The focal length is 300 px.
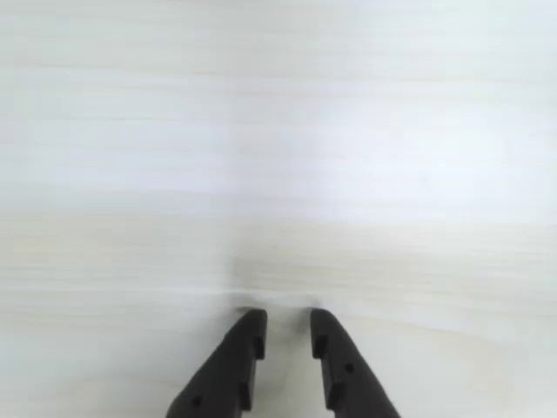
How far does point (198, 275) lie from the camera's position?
0.131 m

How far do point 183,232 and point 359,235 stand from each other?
0.076 meters

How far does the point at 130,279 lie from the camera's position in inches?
5.19

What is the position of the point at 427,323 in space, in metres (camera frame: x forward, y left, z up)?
(0.129, -0.074, -0.040)

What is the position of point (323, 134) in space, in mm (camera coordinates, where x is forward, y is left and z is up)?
(129, -29, 40)

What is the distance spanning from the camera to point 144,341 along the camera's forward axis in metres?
0.132

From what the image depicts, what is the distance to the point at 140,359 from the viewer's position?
0.132 metres

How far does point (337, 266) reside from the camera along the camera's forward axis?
130 millimetres

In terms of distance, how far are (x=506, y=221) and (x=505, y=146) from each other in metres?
0.032

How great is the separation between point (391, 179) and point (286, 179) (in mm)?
44

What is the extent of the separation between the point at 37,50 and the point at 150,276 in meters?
0.111

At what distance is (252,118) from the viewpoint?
129 millimetres

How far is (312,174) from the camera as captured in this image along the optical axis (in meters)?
0.129

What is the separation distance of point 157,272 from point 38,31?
11.8cm

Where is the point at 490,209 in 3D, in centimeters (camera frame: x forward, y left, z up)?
(12.8, -10.0, 0.8)

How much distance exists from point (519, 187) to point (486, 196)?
1.5 cm

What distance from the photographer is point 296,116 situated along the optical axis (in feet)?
0.423

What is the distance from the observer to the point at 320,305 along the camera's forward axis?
130mm
